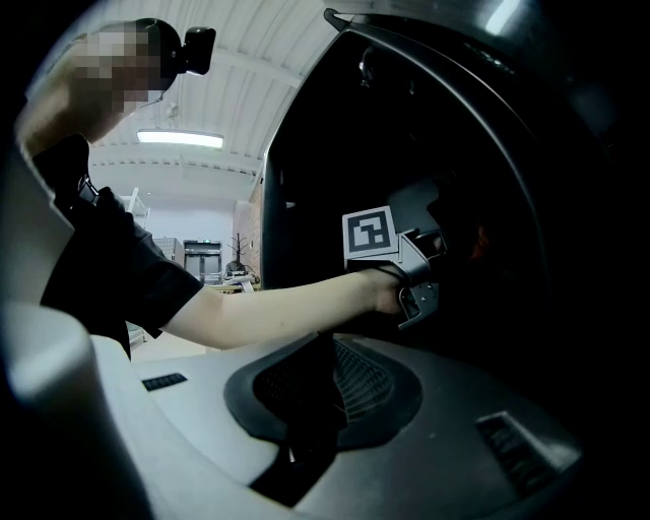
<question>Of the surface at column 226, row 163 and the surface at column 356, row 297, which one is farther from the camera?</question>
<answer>That's the surface at column 226, row 163.</answer>
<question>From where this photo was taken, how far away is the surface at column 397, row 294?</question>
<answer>About 0.6 ft.</answer>
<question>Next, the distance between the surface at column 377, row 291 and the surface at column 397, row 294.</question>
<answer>Best guess: 0.1 ft.</answer>
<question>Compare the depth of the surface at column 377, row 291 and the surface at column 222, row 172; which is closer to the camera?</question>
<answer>The surface at column 377, row 291.</answer>
